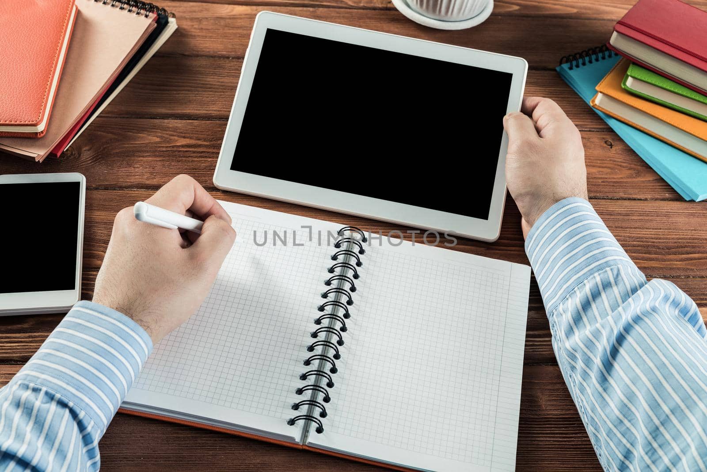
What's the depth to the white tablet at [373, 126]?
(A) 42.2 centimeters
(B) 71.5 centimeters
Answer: B
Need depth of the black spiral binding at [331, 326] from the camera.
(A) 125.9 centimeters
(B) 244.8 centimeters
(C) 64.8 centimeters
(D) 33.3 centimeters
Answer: C
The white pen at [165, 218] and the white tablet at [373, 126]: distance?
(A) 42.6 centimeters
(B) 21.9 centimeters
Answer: B
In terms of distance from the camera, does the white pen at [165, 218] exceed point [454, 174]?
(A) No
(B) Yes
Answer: A
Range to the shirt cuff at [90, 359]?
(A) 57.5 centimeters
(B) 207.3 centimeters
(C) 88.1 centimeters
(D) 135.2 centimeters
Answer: A
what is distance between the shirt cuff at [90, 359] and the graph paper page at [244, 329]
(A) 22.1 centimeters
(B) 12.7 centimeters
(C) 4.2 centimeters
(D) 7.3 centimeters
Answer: B
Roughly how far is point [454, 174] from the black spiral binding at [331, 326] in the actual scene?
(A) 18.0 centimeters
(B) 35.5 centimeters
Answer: A
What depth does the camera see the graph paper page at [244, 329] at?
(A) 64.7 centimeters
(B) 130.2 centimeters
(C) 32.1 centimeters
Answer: A
